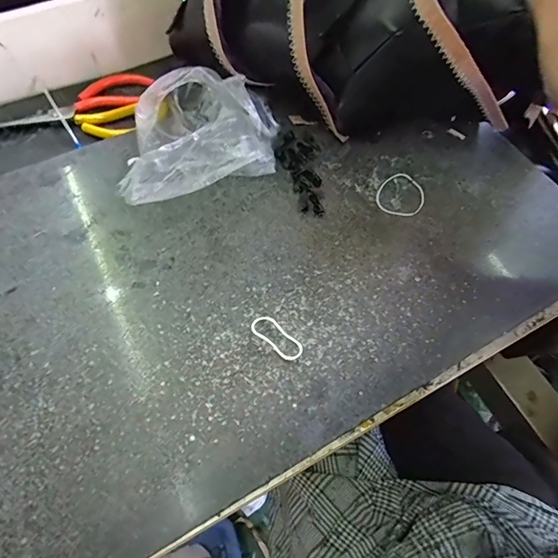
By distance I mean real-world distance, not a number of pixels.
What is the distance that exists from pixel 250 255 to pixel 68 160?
23.5cm

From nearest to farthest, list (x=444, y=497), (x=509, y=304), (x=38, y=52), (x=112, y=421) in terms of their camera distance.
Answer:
(x=112, y=421) → (x=509, y=304) → (x=444, y=497) → (x=38, y=52)

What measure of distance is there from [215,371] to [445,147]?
1.193 ft

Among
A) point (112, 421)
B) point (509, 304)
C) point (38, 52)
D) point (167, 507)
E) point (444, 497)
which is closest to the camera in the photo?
point (167, 507)

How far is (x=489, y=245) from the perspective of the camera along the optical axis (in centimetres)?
39.7

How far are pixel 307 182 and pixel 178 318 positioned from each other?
0.20m

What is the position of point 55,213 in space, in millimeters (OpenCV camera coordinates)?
(-226, -65, 400)

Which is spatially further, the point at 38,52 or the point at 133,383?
the point at 38,52

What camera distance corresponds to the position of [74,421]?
30.2 centimetres

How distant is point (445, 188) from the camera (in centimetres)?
42.9

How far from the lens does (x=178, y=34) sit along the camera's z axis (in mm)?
477

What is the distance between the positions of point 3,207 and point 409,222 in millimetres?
418

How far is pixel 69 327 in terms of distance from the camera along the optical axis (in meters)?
0.34

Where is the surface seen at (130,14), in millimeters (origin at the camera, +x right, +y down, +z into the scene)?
(-186, -330, 506)

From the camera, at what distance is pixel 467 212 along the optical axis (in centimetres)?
41.4

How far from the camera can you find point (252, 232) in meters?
0.39

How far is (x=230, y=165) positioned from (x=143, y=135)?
8.9 centimetres

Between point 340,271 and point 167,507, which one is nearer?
point 167,507

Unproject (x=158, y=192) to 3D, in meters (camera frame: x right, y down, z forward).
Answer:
(-0.118, -0.084, 0.387)

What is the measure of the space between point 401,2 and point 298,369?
34.3cm

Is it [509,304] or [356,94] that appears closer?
[509,304]

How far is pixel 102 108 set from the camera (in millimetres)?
500

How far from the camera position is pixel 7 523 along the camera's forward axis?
268 mm
